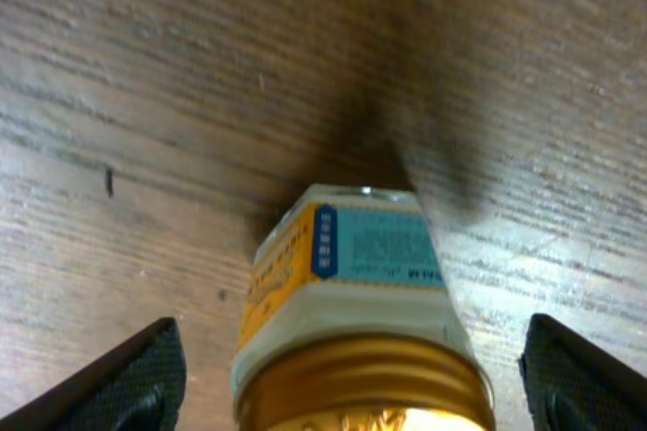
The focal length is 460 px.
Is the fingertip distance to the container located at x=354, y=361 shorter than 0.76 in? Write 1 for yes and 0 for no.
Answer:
0
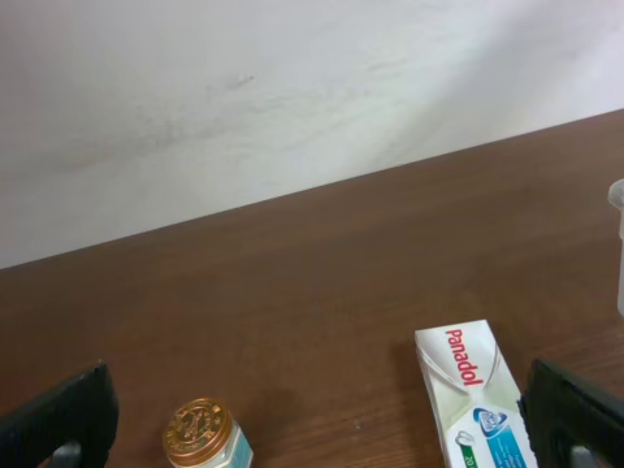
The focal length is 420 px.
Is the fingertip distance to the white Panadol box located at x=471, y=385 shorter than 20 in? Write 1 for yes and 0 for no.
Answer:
1
